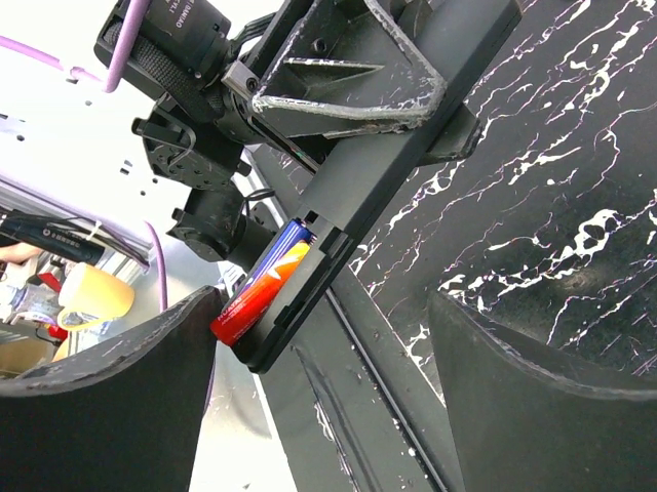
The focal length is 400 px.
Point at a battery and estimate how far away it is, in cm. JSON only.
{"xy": [262, 287], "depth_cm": 13.4}
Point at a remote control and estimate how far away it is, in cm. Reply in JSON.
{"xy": [411, 144], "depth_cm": 12.6}
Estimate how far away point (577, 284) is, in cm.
30.6
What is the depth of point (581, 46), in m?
0.40
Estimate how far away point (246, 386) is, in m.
0.47
